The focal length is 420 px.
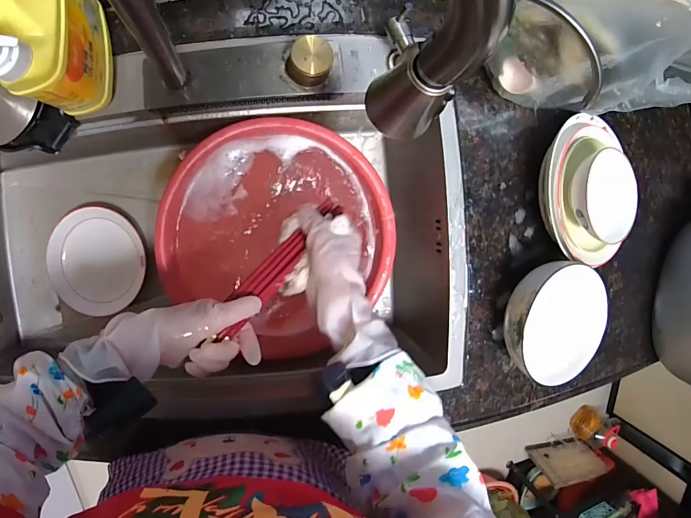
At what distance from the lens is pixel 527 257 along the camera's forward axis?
0.51 metres

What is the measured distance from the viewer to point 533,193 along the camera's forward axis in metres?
0.52

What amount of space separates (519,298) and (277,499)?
0.34 meters

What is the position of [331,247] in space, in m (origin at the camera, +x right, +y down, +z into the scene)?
(-0.015, -0.013, 0.447)

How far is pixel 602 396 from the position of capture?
4.858 ft

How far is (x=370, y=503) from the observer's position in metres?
0.35

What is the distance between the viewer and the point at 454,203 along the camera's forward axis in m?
0.50

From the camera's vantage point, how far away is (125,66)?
1.288ft

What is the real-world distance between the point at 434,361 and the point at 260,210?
0.32 meters

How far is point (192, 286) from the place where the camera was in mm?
557

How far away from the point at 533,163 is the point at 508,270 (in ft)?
0.48

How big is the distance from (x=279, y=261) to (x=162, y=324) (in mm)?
149

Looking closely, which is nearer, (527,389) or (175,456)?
(175,456)

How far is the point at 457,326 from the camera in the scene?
520 mm

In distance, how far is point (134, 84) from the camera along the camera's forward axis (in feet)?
1.31

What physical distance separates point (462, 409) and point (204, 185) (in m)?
0.47

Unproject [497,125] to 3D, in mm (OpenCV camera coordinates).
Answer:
(204, -168, 495)

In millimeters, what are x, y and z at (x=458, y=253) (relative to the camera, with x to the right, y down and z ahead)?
(142, -6, 507)

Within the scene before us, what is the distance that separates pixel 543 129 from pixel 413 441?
434 millimetres
